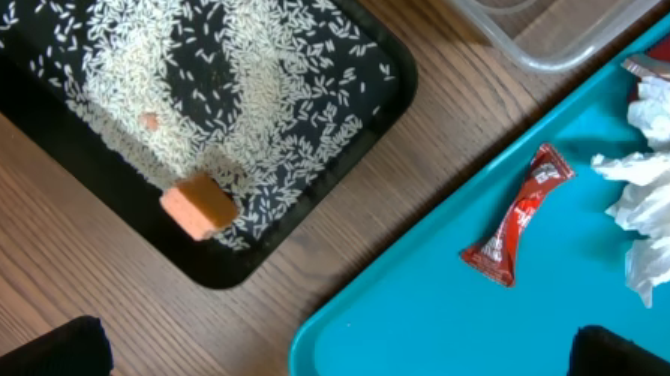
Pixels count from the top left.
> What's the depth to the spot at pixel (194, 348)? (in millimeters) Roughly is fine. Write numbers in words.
three hundred sixty-two millimetres
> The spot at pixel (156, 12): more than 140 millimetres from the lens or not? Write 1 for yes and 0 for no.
1
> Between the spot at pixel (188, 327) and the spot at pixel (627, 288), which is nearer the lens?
the spot at pixel (627, 288)
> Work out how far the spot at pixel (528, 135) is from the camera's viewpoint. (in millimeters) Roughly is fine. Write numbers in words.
two hundred seventy-seven millimetres
